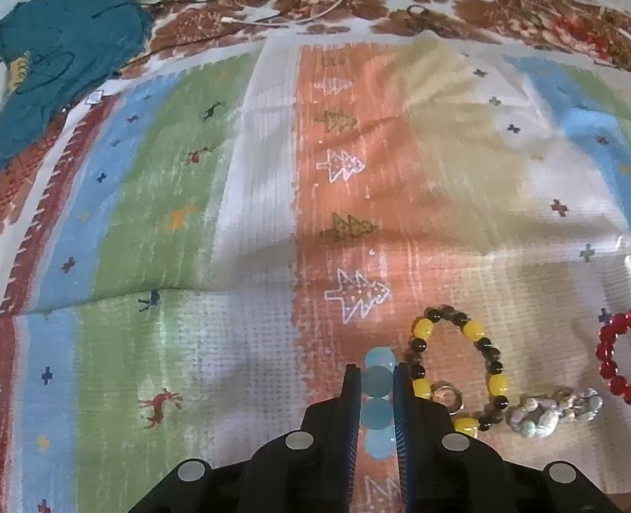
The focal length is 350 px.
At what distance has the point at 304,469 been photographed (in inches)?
2.65

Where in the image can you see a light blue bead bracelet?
[377, 405]

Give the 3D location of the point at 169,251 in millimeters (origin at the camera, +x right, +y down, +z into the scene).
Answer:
(-120, -6, 268)

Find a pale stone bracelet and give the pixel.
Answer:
[550, 407]

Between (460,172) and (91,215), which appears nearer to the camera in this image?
(460,172)

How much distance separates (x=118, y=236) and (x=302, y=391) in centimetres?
22.2

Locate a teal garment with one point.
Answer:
(64, 48)

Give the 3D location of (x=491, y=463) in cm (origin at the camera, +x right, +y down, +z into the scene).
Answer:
(3.7, 4.5, 5.8)

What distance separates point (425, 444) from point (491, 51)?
22.66 inches

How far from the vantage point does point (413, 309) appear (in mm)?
224

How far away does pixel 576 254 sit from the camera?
221 mm

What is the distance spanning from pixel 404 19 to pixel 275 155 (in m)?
0.417

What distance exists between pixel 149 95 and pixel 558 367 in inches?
22.77

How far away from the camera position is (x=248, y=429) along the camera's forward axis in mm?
187

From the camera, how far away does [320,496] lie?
2.31 inches

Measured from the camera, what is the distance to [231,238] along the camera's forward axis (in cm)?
26.8

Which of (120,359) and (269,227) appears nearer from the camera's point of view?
(120,359)

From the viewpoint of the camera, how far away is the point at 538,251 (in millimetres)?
225

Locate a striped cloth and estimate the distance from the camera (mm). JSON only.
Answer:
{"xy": [312, 200], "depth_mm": 285}

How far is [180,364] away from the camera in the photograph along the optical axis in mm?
212
